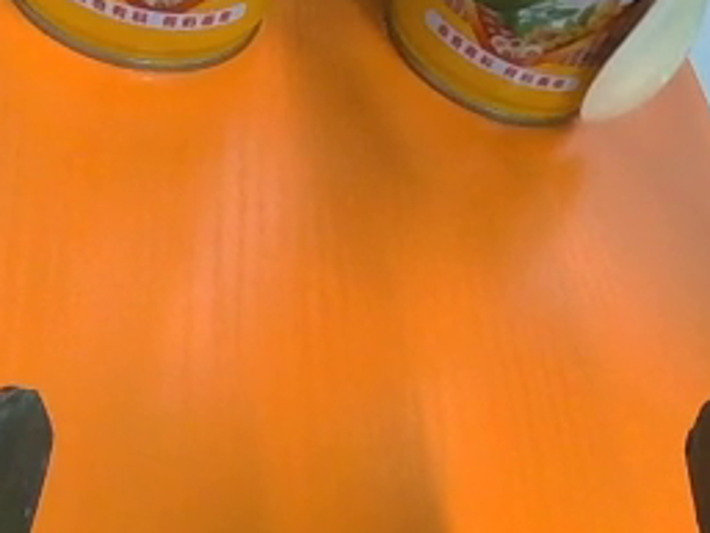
### Depth ordering question: the point at x=305, y=62 in front of the point at x=87, y=506 relative to the camera? Yes or no?
No.

### how about the point at x=150, y=70, is it farther than 100 mm from the camera
Yes or no?
Yes.

### distance from camera to the point at x=23, y=12, in mm? Digits only.
244

### what depth is the point at x=238, y=147 at
In mm, please. Digits only.
242

### what is distance between the point at x=454, y=9 and the point at x=23, y=12
In mm, please. Digits only.
100

### how far away is the point at x=454, y=9 from the camera in this shot
In mm, please. Digits only.
262

### Estimate depth: the point at x=338, y=153. In mm, please. Digits only.
252

